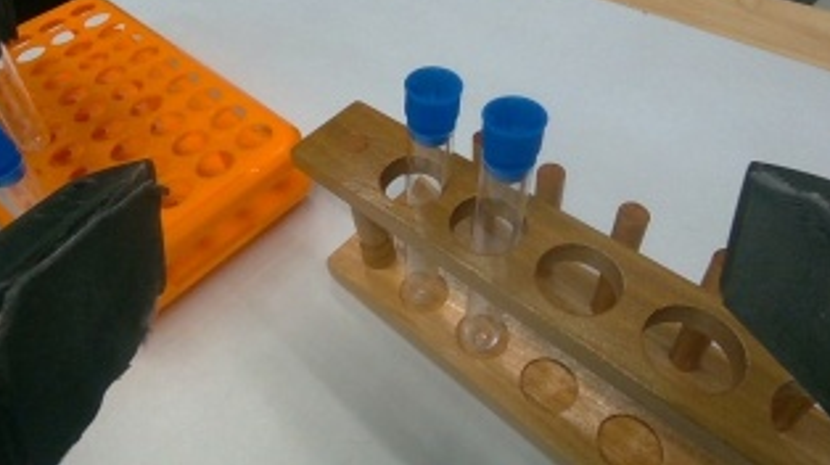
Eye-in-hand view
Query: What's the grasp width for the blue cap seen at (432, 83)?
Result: 1.4 cm
